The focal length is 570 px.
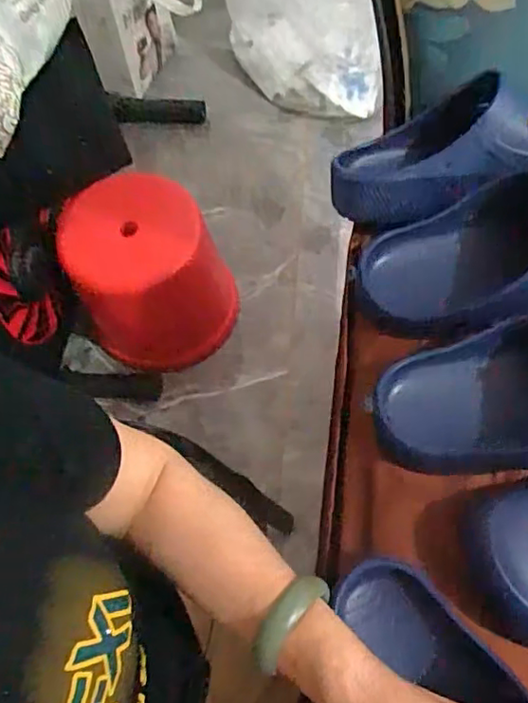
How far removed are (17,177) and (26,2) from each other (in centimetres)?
39.5

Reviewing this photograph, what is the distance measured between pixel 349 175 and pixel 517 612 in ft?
1.235

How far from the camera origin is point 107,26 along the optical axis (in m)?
1.365

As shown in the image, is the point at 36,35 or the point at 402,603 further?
the point at 36,35

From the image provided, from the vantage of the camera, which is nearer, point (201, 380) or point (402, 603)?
point (402, 603)

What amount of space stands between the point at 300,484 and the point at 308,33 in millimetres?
1059

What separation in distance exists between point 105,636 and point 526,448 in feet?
0.942

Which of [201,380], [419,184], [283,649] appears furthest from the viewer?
[201,380]

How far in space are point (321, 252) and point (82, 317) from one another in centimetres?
50.0

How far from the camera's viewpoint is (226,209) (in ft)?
4.564

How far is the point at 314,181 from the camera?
4.492 ft

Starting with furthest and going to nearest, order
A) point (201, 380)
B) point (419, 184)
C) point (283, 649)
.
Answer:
1. point (201, 380)
2. point (419, 184)
3. point (283, 649)

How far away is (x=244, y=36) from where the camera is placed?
5.094 ft

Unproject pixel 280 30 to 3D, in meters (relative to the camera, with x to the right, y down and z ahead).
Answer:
(0.051, -0.727, 1.482)

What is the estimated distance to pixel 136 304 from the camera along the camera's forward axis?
1147 mm

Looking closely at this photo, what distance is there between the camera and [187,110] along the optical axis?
1516 mm

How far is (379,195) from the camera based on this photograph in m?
0.521

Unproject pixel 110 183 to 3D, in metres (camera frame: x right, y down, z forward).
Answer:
(-0.262, -0.279, 1.101)

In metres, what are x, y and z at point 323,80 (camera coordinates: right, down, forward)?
(0.160, -0.643, 1.524)

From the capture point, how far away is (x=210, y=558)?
352 millimetres

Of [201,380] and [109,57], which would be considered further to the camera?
[109,57]

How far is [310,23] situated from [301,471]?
1038mm

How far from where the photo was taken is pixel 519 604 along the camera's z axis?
0.337 m
